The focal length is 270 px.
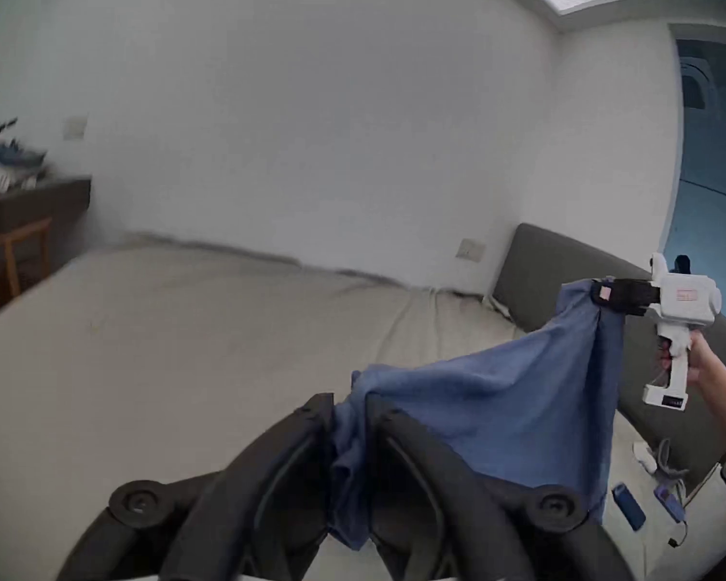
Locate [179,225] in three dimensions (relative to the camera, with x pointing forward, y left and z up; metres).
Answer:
(1.046, 0.835, 0.292)

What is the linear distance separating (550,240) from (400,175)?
2.685 feet

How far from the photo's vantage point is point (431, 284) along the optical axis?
145.1 centimetres

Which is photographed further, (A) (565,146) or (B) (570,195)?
(B) (570,195)

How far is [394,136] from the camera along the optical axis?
3.600 feet

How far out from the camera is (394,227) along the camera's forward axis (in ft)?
4.192

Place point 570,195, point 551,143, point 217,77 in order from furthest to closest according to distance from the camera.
point 570,195
point 551,143
point 217,77

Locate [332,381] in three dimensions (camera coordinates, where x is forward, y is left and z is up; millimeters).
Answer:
(598, 68, -206)

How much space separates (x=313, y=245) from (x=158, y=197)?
77.7cm

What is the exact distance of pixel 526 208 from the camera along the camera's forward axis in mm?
1382

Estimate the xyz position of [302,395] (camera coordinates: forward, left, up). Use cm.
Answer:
(52.8, 12.1, -21.7)

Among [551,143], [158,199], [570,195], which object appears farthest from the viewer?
[570,195]

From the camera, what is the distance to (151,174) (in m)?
0.915

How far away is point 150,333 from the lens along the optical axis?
1.691 ft

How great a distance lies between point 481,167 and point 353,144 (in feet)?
2.192

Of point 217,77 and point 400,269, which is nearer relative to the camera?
point 217,77

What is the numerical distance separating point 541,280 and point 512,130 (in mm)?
808

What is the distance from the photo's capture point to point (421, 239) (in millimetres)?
1333

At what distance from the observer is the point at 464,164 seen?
1211 millimetres

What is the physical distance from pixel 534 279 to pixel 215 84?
175.9cm

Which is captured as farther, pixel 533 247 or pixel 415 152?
pixel 533 247

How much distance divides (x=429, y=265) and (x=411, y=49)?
108.7cm

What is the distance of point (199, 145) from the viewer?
92.7 cm
